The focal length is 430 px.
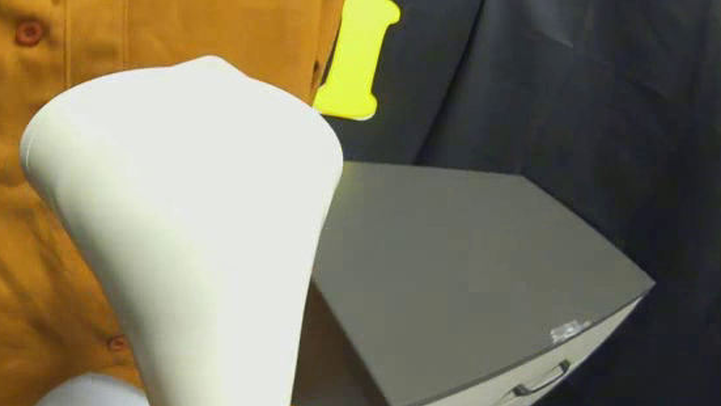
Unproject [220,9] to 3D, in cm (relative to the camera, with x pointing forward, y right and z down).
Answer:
(19.1, -6.3, -11.5)

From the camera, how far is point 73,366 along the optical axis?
8.78 inches

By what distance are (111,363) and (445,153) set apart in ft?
3.56

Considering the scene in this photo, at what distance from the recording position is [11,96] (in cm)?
13.8

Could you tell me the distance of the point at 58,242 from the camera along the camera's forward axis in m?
0.18

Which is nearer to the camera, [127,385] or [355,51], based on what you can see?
[127,385]

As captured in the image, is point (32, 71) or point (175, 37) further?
point (175, 37)

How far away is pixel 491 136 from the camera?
1.13 metres

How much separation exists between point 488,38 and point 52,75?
1.13 metres

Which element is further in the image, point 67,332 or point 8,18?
point 67,332

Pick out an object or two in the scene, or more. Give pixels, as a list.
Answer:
- grey cabinet (467, 271)
- garment steamer (190, 271)

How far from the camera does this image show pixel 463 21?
960mm

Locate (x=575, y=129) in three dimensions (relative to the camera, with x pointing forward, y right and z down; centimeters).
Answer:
(100.4, 57.4, -22.2)

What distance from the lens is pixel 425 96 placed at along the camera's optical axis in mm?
1020

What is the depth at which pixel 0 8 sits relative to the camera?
117 mm

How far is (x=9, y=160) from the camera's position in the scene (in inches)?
5.87

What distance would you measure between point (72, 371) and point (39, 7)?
26.5cm

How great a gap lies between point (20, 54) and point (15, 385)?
24.8cm
